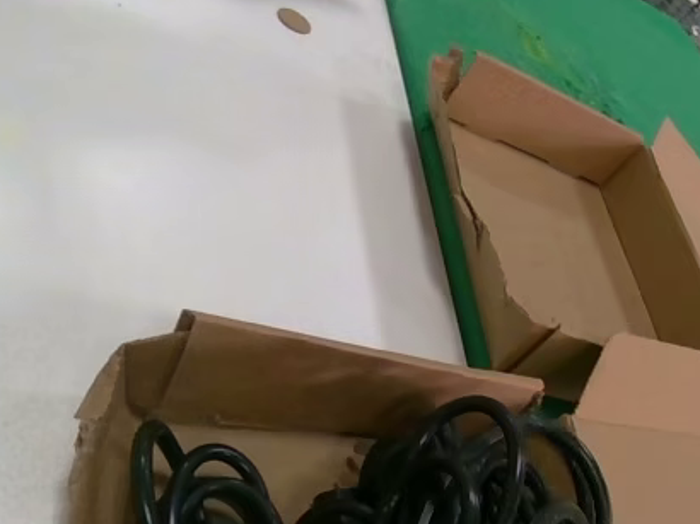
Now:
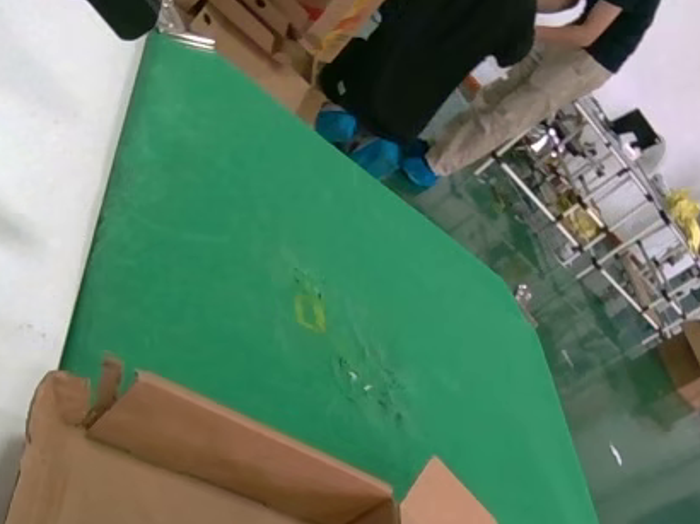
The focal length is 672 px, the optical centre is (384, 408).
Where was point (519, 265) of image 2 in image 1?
hidden
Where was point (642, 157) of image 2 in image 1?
out of view
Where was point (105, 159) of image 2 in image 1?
out of view
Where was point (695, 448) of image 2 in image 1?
out of view
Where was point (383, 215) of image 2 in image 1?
out of view
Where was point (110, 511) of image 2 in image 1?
[468, 158]
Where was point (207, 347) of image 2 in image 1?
hidden
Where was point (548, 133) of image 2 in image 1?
out of view
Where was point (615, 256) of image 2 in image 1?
out of view
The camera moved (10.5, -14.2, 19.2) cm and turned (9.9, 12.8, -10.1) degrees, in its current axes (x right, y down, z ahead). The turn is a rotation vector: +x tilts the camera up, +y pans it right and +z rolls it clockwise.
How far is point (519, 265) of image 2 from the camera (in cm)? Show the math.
Same point in image 1: hidden, so can't triangulate
Depth by eye ~ 396.2 cm
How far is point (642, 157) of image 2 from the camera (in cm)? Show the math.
Same point in image 1: out of view, so can't triangulate
Depth by eye ~ 422.3 cm
